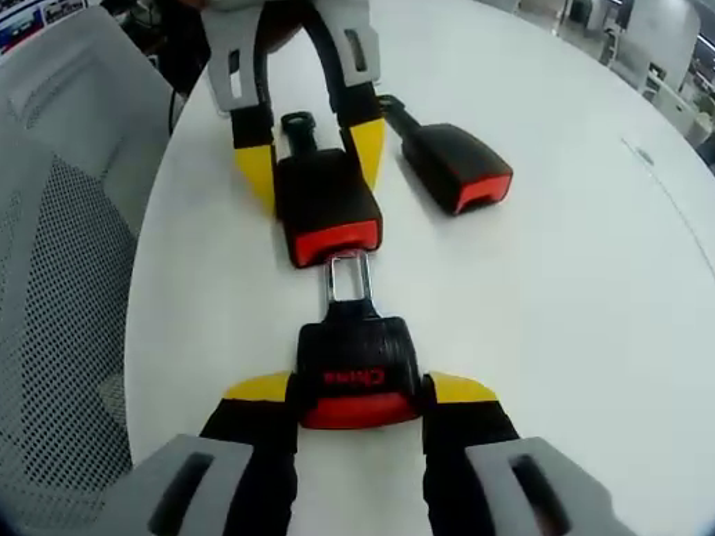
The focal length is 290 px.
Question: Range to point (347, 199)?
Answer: Roughly 15.4 cm

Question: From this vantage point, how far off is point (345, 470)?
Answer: Roughly 11.2 cm

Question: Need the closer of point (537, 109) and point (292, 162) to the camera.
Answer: Point (292, 162)

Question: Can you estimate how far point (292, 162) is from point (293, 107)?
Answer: Roughly 13.0 cm

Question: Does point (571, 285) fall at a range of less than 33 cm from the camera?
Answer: Yes

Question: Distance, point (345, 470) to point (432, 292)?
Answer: Roughly 10.5 cm

